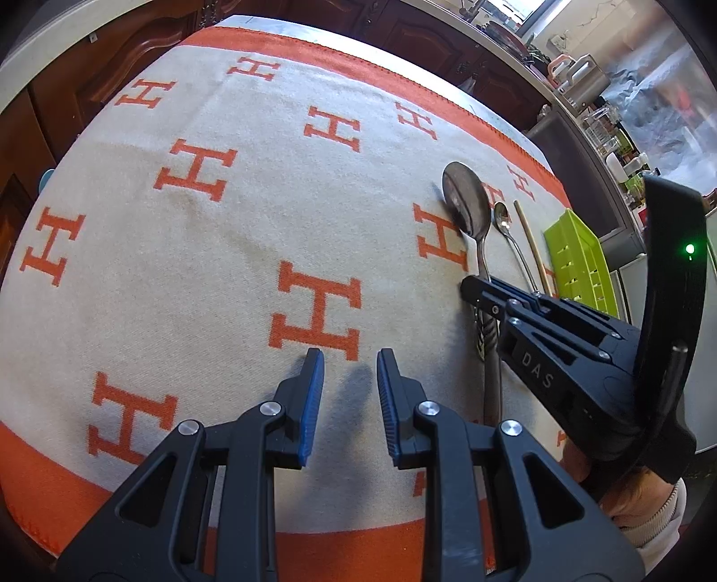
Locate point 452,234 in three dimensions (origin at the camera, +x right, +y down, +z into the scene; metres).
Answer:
(0.078, -0.036, 0.201)

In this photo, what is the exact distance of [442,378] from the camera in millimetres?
153

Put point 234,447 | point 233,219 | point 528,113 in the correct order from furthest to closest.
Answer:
1. point 528,113
2. point 233,219
3. point 234,447

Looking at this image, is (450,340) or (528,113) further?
(528,113)

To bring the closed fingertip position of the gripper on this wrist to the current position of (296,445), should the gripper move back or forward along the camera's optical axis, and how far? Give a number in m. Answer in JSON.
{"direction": "back", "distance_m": 0.062}

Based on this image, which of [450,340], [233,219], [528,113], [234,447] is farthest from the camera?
[528,113]

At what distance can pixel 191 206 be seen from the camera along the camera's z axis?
0.131m

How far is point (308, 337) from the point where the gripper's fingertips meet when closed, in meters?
0.022

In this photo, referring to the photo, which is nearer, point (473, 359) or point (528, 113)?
point (473, 359)

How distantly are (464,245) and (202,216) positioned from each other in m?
0.184

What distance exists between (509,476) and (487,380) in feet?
0.406

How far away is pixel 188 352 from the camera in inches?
4.23

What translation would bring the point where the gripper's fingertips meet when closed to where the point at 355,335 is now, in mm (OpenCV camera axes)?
(2, -7, 12)

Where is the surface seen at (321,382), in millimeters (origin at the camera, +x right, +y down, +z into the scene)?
(-13, 43, 112)

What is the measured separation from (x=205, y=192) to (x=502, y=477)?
7.16 inches

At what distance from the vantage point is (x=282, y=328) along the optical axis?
0.129 meters

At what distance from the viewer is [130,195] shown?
0.117 meters

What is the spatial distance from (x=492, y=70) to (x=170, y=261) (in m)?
1.097

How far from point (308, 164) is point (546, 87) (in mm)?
1144

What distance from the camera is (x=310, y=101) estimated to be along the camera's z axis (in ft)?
0.656

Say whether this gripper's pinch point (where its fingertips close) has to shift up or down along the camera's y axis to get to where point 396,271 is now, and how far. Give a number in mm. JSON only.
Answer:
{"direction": "up", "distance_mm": 41}

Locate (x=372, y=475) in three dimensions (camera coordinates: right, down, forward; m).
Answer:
(0.011, 0.101, 0.117)

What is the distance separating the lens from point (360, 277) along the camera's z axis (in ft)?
0.511

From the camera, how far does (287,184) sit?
0.525 ft

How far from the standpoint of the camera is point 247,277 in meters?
0.131

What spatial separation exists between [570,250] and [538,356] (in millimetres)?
241
